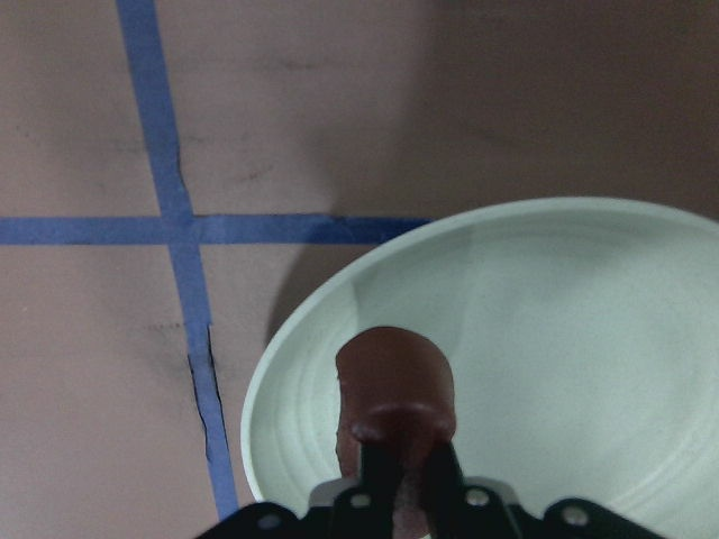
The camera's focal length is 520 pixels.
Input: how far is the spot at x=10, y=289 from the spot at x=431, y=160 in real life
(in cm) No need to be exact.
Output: 16
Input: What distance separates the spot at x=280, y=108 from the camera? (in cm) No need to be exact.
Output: 17
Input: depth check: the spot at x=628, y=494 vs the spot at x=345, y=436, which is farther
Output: spot at x=628, y=494
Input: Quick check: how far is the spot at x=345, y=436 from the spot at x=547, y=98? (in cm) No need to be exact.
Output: 12
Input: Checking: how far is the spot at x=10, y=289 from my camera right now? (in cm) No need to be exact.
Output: 19
